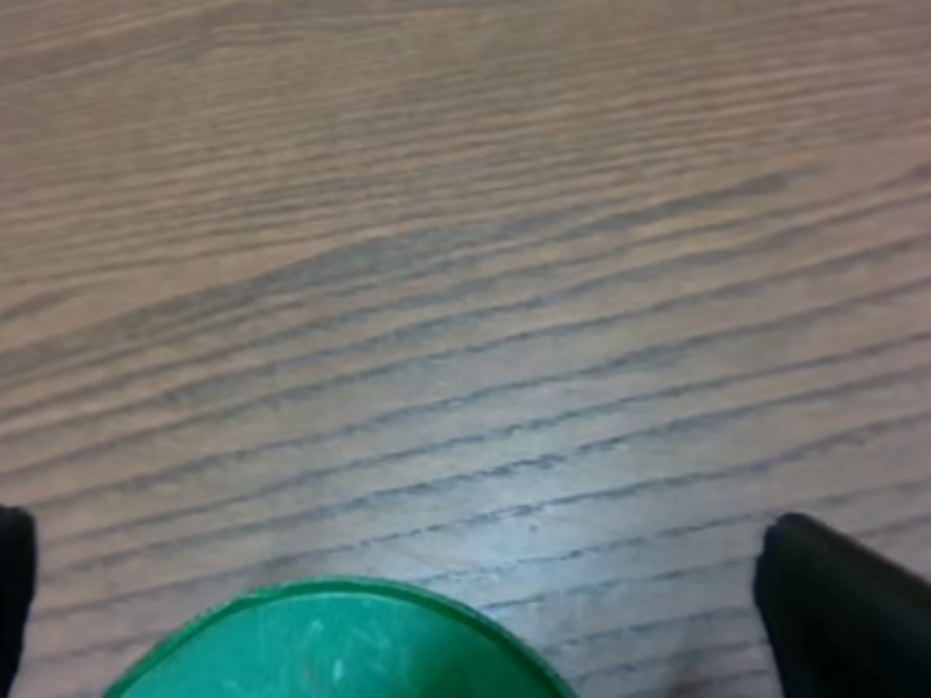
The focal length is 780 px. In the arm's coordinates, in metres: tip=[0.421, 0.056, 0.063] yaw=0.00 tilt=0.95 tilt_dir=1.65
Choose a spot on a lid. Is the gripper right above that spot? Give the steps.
Lid: pixel (315, 637)
Where the gripper would land: (439, 611)
Offset right in the image: about -0.007 m
Offset up in the image: about -0.011 m
Image right, in the arm's axes = (cos(yaw), sin(yaw)) = (cos(0.00), sin(0.00)) = (1.000, 0.000)
Image up, in the arm's axes = (-sin(yaw), cos(yaw)) = (0.000, 1.000)
Move = offset right * image right + offset up * image up = -0.007 * (1.000, 0.000) + (-0.011) * (0.000, 1.000) = (-0.007, -0.011) m
New position = tip + move = (0.421, 0.056) + (-0.007, -0.011) = (0.414, 0.045) m
Length of the move = sqrt((-0.007)^2 + (-0.011)^2) = 0.013 m
Lined up (within 0.02 m)? 0.013 < 0.02, so yes
